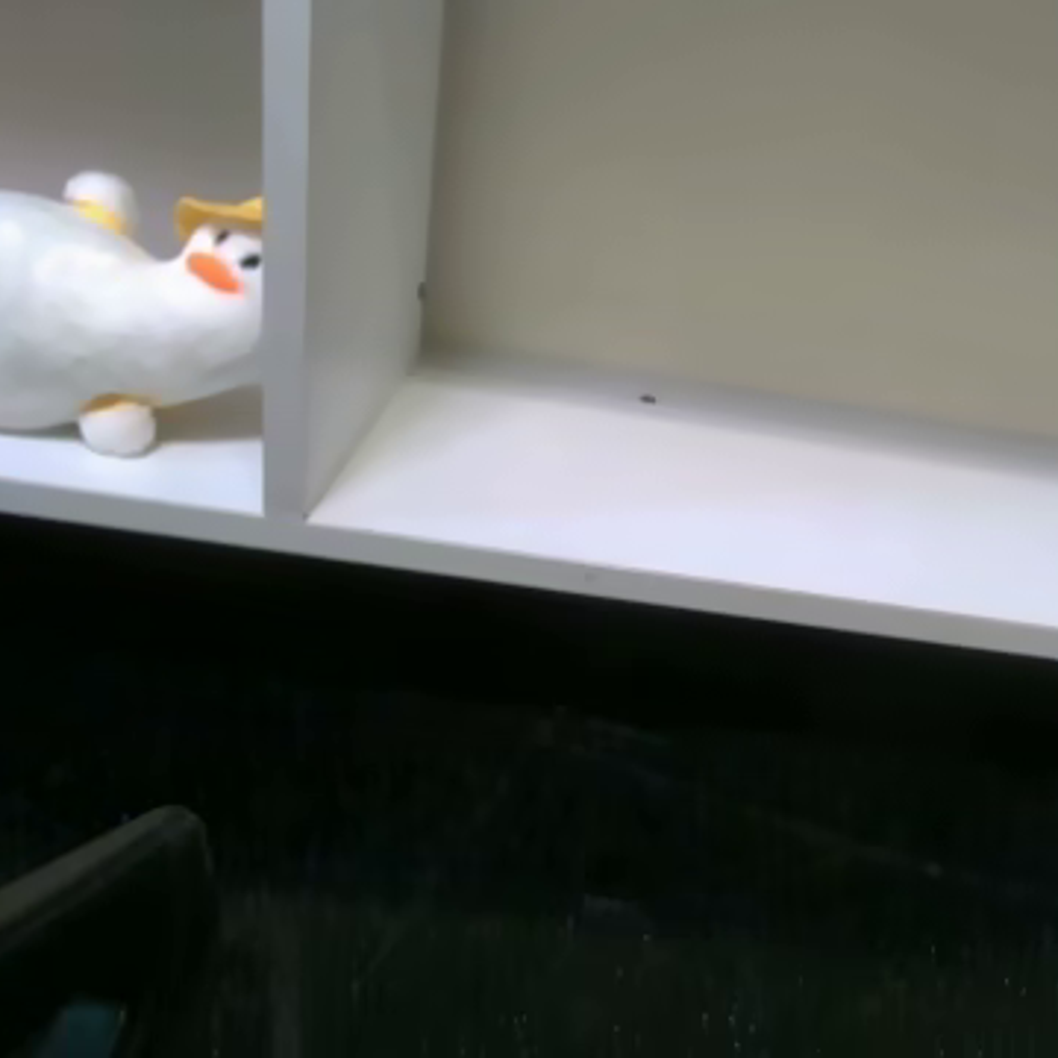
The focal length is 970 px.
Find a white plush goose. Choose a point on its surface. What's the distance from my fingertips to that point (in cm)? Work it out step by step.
Where the fingertips would meet: pixel (676, 834), depth ≈ 9.9 cm
White plush goose: pixel (89, 295), depth ≈ 30.5 cm
Forward = object depth - fingertip depth = 30.5 - 9.9 = 20.6 cm
Right of the fingertips ≈ -18.7 cm
Down from the fingertips ≈ -10.8 cm
Total distance = √(forward² + right² + down²) = √(20.6² + (-18.7)² + (-10.8)²) = 29.8 cm
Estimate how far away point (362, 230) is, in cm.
33.3
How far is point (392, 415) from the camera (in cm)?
39.7
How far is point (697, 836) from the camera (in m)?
0.336
